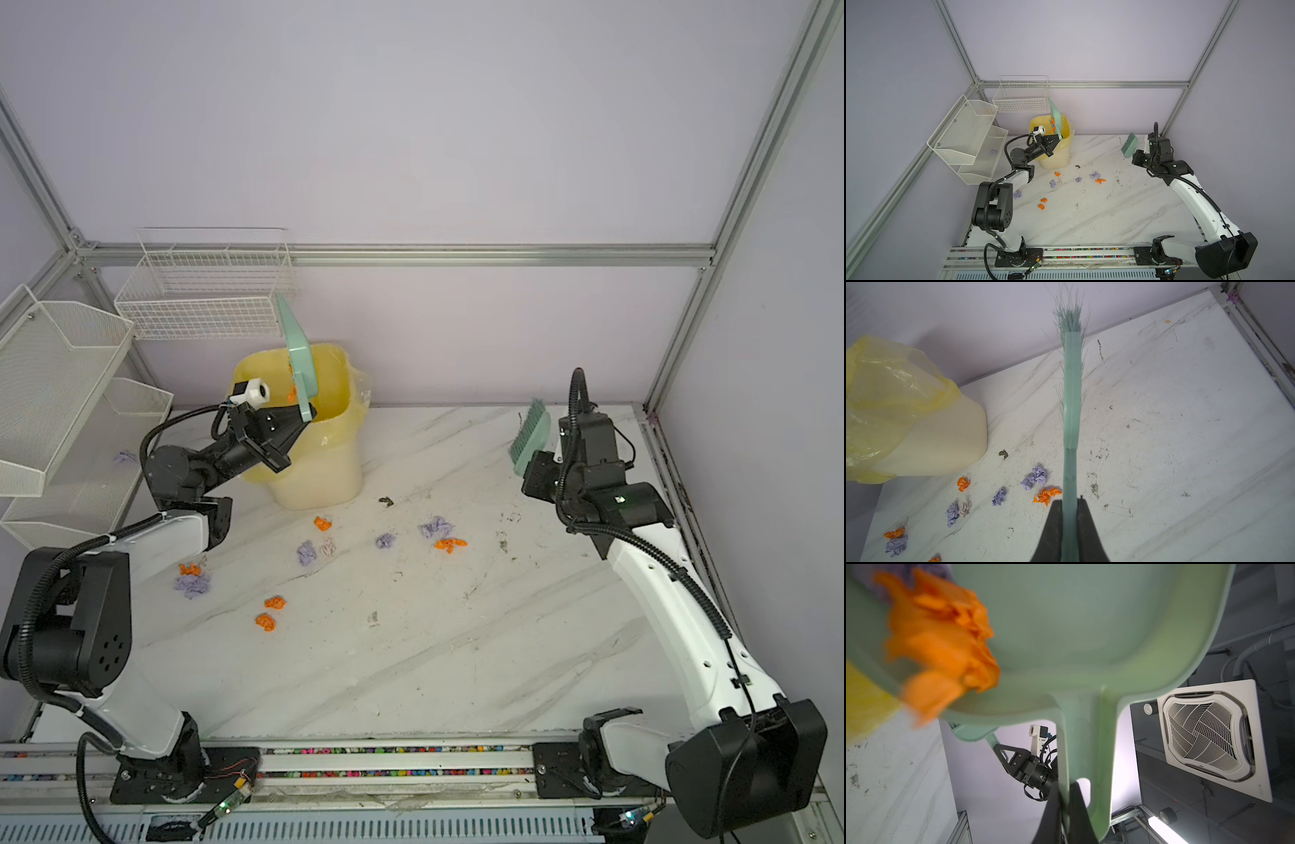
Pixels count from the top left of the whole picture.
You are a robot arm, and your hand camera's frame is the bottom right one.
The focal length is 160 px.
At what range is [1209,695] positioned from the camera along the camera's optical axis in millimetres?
1438

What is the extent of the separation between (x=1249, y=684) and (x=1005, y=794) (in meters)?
1.814

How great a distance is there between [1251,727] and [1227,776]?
0.483 meters

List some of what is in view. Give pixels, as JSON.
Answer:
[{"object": "green dustpan", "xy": [1088, 637]}]

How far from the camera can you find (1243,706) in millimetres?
1235

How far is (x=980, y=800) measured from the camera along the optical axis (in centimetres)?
74.8

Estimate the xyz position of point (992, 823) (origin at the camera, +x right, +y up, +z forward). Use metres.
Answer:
(-0.360, -0.553, 0.766)

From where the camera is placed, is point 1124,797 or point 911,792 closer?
point 911,792

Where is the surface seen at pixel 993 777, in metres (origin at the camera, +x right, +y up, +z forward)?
(-0.350, -0.340, 0.759)

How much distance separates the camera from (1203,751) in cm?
156.9

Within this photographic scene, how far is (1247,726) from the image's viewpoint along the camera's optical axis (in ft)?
4.021

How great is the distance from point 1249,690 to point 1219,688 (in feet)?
0.609

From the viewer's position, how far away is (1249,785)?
128.4 cm

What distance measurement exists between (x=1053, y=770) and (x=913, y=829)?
39.5 centimetres

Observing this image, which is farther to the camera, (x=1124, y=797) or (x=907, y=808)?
(x=1124, y=797)

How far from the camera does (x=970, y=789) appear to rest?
0.735m

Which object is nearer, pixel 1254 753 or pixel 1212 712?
pixel 1254 753

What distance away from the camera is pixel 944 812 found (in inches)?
22.18
